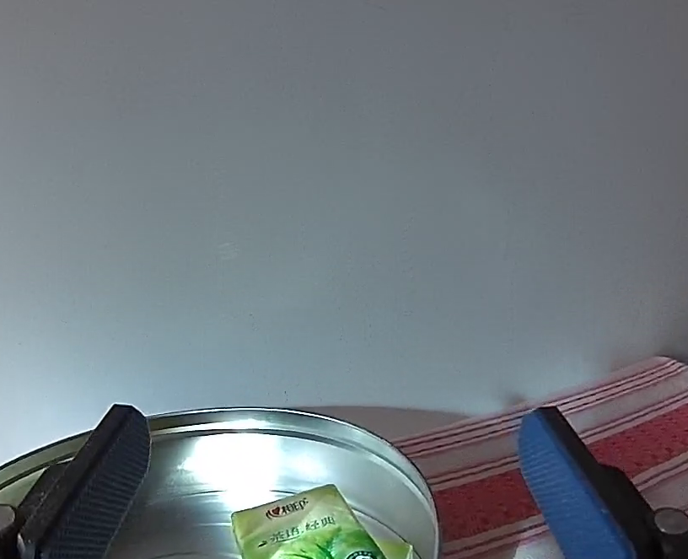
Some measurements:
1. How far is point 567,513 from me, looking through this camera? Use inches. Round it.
Approximately 4 inches.
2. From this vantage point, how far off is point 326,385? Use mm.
Close to 412 millimeters.
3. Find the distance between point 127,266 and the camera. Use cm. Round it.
Roughly 37 centimeters.
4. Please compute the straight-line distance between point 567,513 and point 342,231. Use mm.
311 millimeters
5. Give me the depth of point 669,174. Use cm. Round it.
42 centimeters from the camera.
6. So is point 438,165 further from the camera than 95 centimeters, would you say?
no
